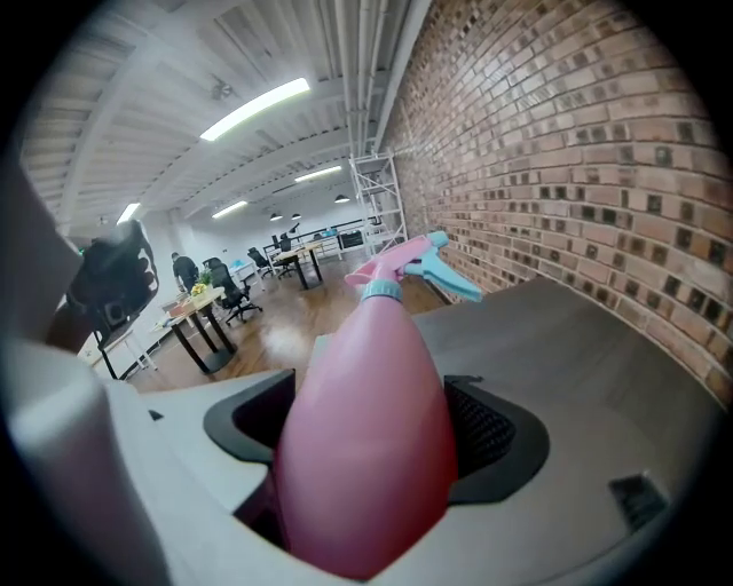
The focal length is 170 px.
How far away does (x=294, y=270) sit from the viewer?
4.679 meters

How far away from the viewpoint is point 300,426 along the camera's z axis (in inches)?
2.48

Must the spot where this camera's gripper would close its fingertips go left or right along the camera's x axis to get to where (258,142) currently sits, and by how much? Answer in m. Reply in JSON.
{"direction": "left", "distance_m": 2.019}

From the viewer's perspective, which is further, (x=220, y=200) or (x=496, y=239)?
(x=220, y=200)

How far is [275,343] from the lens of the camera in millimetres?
1773

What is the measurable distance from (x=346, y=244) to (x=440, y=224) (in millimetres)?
4014

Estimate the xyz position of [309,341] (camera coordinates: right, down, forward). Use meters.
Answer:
(-0.598, 0.569, 1.713)

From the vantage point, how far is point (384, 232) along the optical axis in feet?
11.063

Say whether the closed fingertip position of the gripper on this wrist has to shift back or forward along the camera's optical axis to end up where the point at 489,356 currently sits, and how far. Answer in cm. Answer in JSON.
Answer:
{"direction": "forward", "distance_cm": 17.9}

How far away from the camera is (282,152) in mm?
2886

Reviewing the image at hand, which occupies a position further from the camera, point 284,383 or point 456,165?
point 456,165

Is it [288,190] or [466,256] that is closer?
[466,256]

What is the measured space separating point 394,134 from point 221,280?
3.172m

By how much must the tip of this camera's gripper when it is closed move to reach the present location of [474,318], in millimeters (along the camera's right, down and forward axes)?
(287, 27, 291)

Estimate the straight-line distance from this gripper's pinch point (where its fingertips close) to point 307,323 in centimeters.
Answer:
214.0

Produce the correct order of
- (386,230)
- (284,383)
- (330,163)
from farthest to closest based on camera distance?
(330,163)
(386,230)
(284,383)

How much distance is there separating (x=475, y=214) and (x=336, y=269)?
335.9 cm

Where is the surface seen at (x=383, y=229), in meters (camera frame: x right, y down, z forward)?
(0.364, -1.281, 3.632)

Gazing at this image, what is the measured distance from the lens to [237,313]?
250.0cm

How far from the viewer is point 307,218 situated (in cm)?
478.6

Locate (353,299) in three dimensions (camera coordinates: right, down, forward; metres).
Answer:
(-0.189, 0.165, 2.437)

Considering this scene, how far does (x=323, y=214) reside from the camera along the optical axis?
476.3cm

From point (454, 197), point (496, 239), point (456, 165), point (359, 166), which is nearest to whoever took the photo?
point (496, 239)

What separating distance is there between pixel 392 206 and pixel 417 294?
1824mm

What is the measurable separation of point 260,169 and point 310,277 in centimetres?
272.8

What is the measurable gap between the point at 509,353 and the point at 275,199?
5781 mm

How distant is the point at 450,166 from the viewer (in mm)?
1014
